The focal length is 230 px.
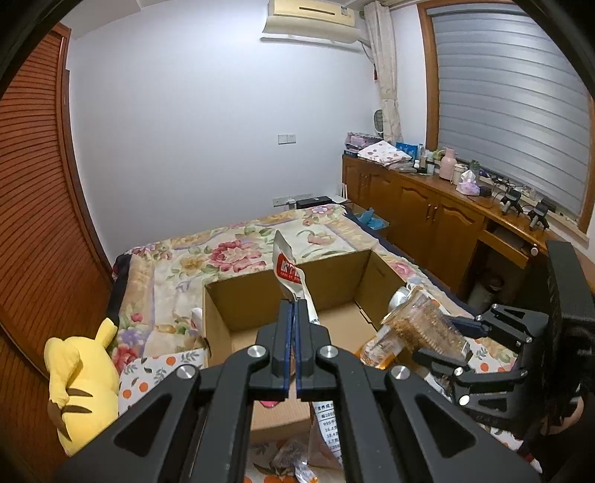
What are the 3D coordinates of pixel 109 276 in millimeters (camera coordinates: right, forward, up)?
(-980, 901, -158)

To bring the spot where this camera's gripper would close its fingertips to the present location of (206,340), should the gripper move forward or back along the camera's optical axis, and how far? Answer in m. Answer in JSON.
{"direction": "forward", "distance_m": 0.119}

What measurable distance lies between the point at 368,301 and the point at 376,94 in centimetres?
234.6

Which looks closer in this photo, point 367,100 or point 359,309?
point 359,309

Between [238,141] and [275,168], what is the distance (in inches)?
16.78

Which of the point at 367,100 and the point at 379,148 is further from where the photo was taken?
the point at 367,100

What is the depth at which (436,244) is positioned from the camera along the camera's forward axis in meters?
1.340

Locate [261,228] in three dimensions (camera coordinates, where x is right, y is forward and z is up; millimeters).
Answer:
(-200, 1315, 108)

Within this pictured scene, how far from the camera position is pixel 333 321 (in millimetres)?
414

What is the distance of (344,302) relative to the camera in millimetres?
445

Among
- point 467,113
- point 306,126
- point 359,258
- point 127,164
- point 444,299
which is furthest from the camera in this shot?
point 306,126

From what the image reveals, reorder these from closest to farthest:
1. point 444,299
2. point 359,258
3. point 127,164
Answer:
1. point 359,258
2. point 444,299
3. point 127,164

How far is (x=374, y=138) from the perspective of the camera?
183.2 cm

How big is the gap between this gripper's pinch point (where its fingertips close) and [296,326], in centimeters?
3.2

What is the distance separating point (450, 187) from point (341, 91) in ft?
4.415

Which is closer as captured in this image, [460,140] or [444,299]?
[444,299]

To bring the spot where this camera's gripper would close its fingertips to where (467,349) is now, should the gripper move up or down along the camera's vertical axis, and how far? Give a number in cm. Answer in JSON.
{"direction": "down", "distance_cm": 6.0}

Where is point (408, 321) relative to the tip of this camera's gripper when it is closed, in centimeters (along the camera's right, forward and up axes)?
(9.5, 3.8, -2.8)

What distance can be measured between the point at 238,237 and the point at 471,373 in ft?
4.020

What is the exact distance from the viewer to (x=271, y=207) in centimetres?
214.3

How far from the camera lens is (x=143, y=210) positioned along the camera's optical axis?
165.3 cm

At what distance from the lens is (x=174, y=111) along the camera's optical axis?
137.3 cm

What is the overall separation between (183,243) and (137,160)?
0.980m

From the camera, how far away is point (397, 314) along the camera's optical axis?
184 millimetres

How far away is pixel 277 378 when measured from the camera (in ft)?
0.228

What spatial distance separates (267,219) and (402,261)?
32.35 inches

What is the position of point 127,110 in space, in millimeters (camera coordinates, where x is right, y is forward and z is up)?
(-1319, 1186, 1069)
